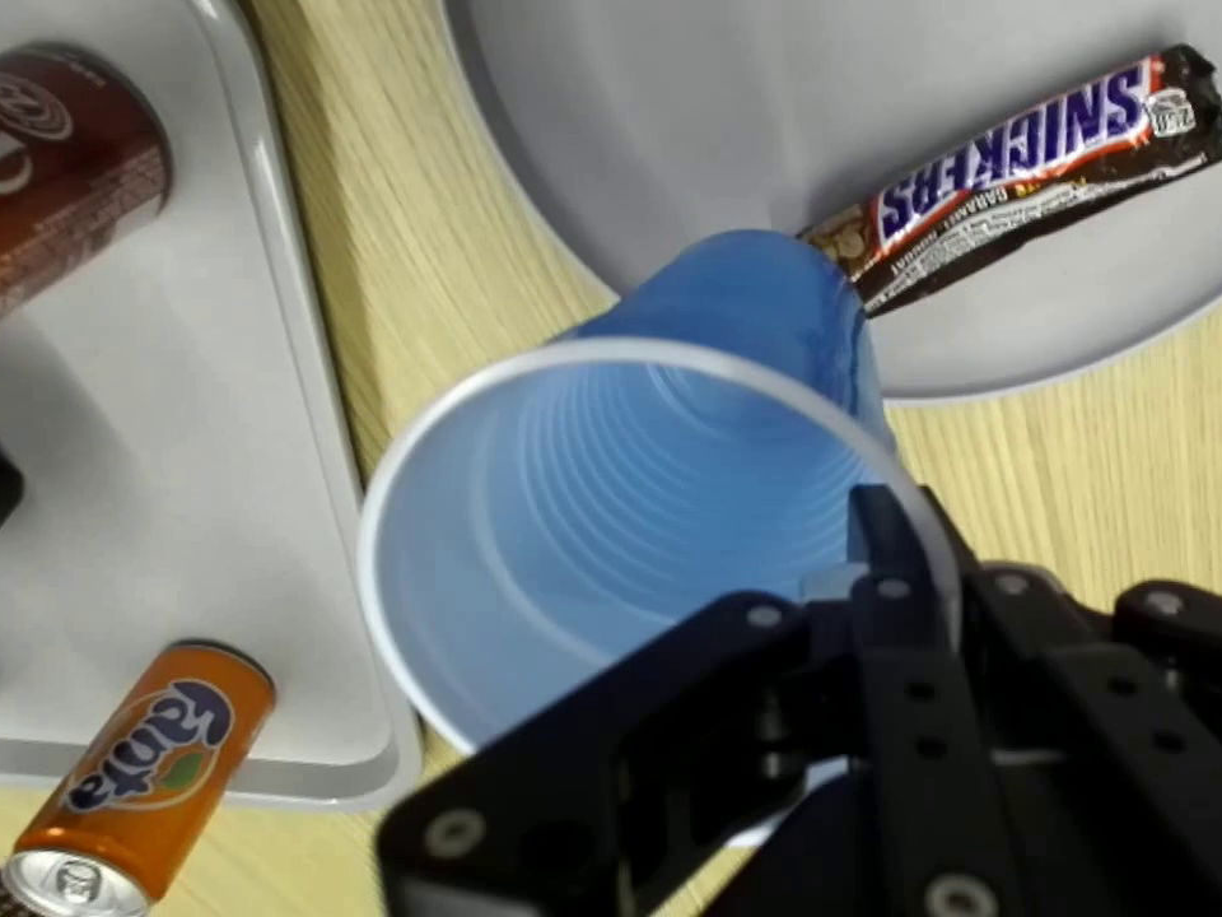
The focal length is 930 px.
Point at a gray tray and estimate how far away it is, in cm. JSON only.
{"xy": [186, 381], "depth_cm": 34.1}
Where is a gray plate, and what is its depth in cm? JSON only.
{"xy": [671, 127], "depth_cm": 27.6}
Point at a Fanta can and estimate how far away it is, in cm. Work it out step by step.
Pixel: (154, 766)
Edge pixels: (89, 747), (202, 832)
Apparent span = sqrt((202 - 89)**2 + (832 - 747)**2) = 141 px
Physical span ~ 5.6 cm
Depth = focal length * physical span / apparent span = 930 * 5.6 / 141 = 36.9 cm
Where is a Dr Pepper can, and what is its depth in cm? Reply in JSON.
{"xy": [21, 190], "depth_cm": 23.2}
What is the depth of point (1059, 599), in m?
0.12
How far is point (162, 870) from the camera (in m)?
0.36
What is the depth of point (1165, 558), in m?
0.36
